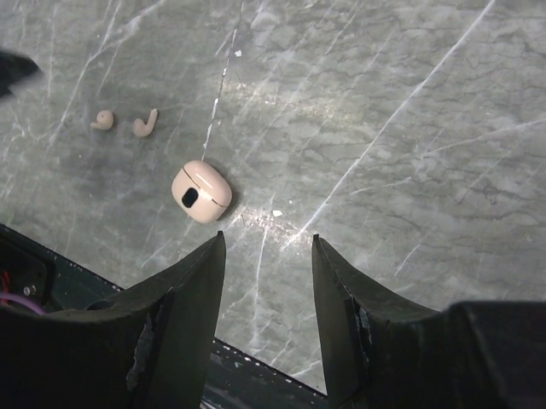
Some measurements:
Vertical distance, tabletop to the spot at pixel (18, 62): 12.0 cm.
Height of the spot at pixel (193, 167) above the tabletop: 2.1 cm.
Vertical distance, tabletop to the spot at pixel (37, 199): 0.0 cm.
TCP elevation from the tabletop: 13.1 cm.
